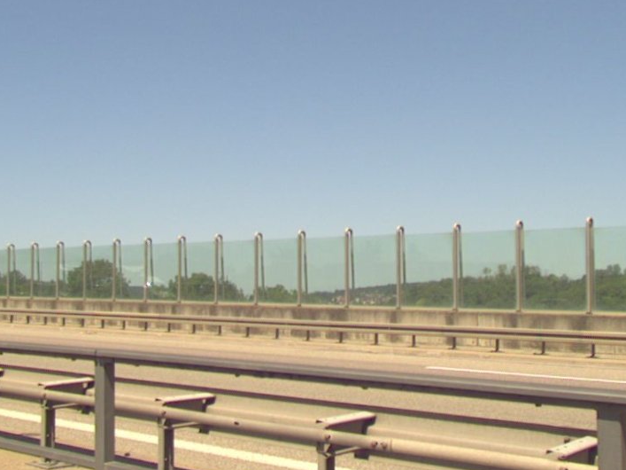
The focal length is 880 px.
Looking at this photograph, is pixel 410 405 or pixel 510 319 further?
pixel 510 319

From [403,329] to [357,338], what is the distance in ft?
9.22

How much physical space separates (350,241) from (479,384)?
1311cm

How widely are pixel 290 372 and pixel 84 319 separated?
64.9 feet

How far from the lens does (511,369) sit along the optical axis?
20615 mm

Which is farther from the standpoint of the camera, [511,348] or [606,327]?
[511,348]

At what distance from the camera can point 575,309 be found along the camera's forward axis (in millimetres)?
24038

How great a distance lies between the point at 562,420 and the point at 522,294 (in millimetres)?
14343

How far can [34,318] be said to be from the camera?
3739 centimetres

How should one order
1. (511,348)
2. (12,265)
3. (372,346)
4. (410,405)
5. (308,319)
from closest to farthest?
(410,405) → (511,348) → (372,346) → (308,319) → (12,265)

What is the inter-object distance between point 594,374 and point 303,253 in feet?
41.8

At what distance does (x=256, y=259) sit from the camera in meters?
31.2

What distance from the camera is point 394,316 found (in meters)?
27.4

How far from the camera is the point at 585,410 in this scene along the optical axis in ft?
39.5

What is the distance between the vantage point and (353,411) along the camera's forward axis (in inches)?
447

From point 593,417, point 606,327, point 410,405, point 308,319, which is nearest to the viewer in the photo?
point 593,417

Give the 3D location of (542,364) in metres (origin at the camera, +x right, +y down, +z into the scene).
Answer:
(5.65, 3.14, 22.14)

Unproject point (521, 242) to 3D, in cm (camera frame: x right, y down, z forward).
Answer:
(582, 21, 2510)

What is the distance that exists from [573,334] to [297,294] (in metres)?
10.1

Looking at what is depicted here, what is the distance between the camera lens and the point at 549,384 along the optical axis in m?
16.2

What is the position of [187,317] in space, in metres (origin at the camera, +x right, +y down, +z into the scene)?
(-4.78, 3.05, 33.11)

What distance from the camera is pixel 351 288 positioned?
94.8 ft

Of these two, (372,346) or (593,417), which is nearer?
(593,417)
